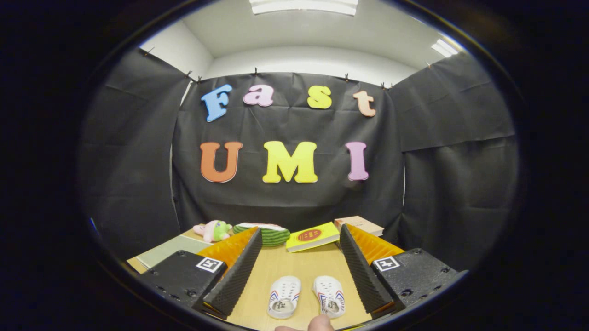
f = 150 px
What's the as-the-crow-flies distance from the spot at <320, 157> to the tan box-like book near <360, 224>? Round it.

around 21 inches

What's the as-the-crow-flies distance from the yellow book near <313, 236> to the spot at <238, 198>? Round it.

around 21 inches

What's the as-the-crow-flies distance from the watermelon-slice plush near <265, 232> to the spot at <193, 92>? Round it.

around 53 inches

What's the as-the-crow-flies distance from the spot at <381, 113> to the spot at <236, 84>? Round it.

around 46 inches

What's the as-the-crow-flies distance from the spot at <207, 254> to the spot at <303, 198>? Round it.

around 34 inches

